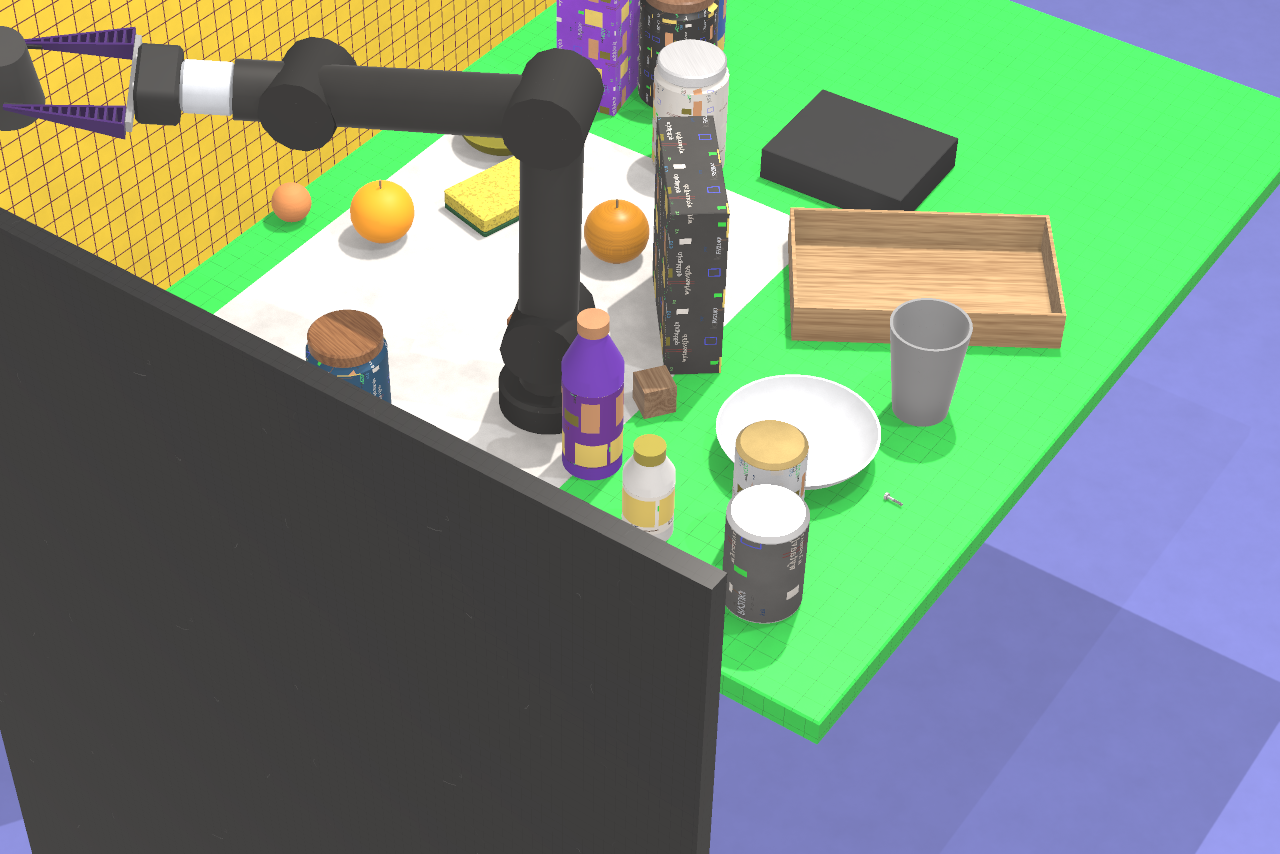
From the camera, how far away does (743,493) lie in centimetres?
205.4

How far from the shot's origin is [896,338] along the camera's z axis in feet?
7.288

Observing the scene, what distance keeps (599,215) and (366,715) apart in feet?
2.151

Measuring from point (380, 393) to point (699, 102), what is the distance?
1.758 feet

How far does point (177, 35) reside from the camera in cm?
262.4

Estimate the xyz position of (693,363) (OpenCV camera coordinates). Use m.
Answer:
(0.054, -0.064, 2.327)

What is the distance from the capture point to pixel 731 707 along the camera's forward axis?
3205 millimetres

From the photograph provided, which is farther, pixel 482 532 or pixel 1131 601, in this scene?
pixel 1131 601

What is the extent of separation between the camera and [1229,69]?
4.391m

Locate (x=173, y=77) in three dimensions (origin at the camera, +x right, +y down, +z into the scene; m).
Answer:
(-0.434, -0.325, 2.158)

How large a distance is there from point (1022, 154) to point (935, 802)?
93.2 cm

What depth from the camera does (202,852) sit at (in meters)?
2.381

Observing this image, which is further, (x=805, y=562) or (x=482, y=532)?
(x=805, y=562)

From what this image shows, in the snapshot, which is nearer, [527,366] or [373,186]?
[527,366]

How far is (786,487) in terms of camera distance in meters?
2.084

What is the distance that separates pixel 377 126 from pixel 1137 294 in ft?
2.738

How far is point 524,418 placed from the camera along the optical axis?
88.76 inches
